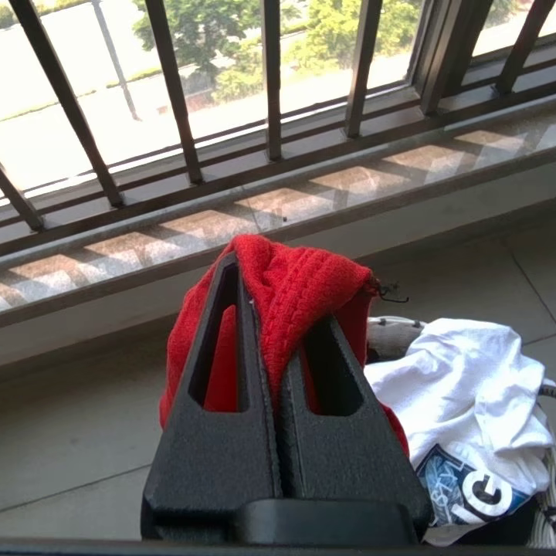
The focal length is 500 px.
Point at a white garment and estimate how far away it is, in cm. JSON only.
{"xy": [459, 387], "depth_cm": 56.6}
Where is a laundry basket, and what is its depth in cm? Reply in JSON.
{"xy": [535, 526], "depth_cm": 53.2}
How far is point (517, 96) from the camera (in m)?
0.78
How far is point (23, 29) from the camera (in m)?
0.50
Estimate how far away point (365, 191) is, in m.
0.79
